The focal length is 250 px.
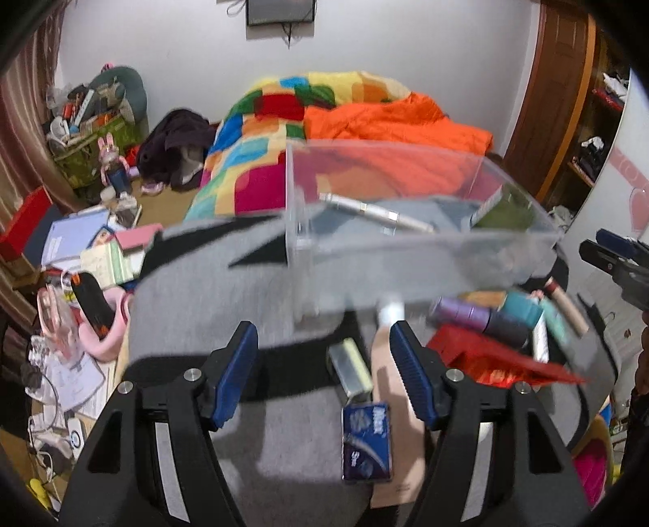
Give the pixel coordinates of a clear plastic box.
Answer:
(406,251)

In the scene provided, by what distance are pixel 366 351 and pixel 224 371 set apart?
0.110 meters

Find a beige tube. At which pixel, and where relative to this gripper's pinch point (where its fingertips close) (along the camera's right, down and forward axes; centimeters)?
(394, 403), offset (4.1, 4.9, -0.4)

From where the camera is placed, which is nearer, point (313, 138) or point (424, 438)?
point (424, 438)

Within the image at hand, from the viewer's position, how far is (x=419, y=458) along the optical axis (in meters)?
0.103

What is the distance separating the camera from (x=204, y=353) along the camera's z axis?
0.147 m

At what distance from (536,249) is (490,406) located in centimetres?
18.2

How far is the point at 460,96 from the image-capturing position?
4.752ft

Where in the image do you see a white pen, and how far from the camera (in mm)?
[373,211], 257 mm

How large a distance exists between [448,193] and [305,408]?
30.0 centimetres

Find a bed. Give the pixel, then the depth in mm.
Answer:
[260,170], 451 mm

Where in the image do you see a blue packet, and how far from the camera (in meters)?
(367, 442), 0.108 meters

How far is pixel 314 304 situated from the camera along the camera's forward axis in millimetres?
170

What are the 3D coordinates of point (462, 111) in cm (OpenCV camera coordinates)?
(114.3, -125.0, 155.8)

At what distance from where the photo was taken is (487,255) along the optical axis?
0.517 ft

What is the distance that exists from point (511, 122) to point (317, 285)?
2644mm

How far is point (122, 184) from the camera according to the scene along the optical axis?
0.697 metres

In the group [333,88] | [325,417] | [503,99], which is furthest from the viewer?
[503,99]

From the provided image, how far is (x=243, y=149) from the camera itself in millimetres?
573

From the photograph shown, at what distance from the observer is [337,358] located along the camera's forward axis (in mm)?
134

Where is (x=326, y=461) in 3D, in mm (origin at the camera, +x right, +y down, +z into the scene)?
(1, 113, 108)

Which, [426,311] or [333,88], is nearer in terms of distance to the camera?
[426,311]

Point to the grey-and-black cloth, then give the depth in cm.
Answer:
(195, 292), 18.4 cm
